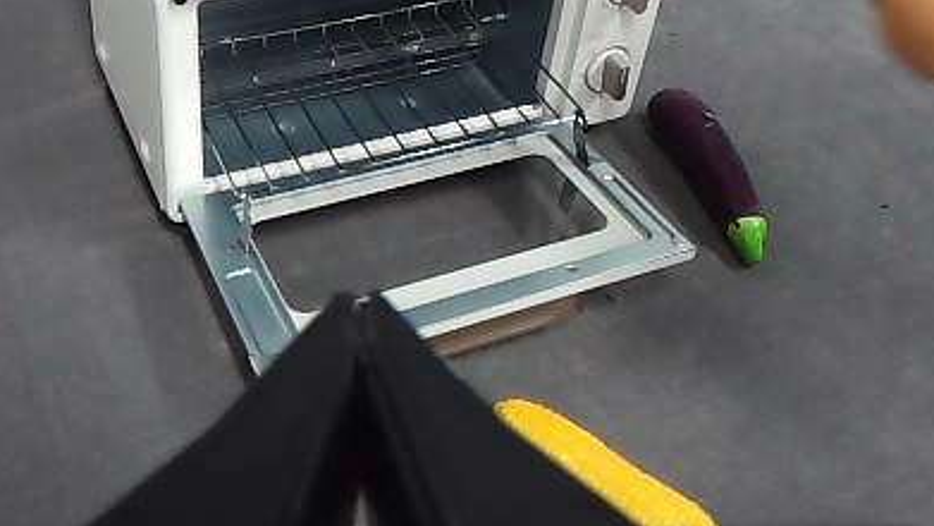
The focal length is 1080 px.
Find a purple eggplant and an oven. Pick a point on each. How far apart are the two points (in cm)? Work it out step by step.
Purple eggplant: at (686, 130), depth: about 80.0 cm
Oven: at (373, 22), depth: about 85.7 cm
Difference across the image: about 24.5 cm
Depth difference = 85.7 - 80.0 = 5.7 cm
Total distance = sqrt(difference across the image^2 + depth difference^2) = sqrt(24.5^2 + 5.7^2) = 25.2 cm
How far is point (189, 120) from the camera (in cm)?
65.7
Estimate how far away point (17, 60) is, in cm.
86.8
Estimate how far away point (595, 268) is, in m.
0.66
